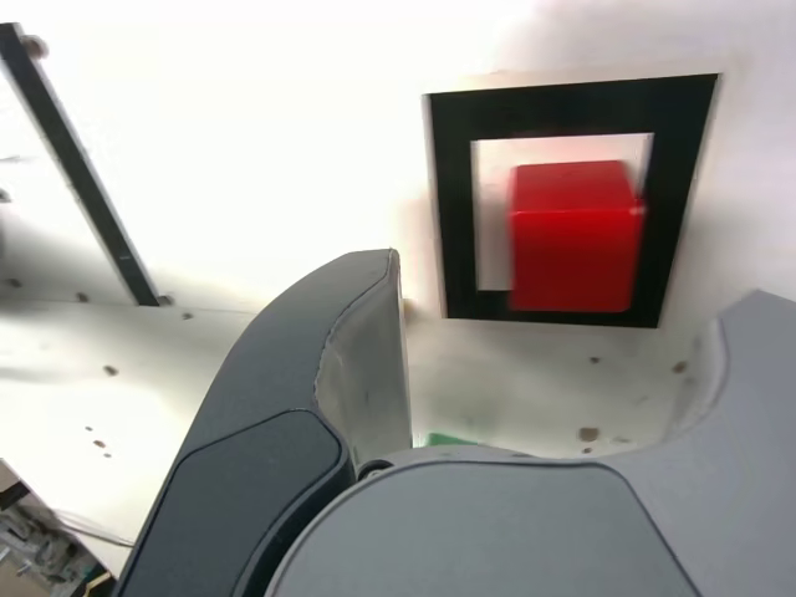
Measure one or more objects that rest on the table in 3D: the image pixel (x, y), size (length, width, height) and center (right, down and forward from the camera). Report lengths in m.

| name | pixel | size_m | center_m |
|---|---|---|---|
| red cube | [576, 228] | [0.041, 0.040, 0.040] | [0.063, -0.025, 0.178] |

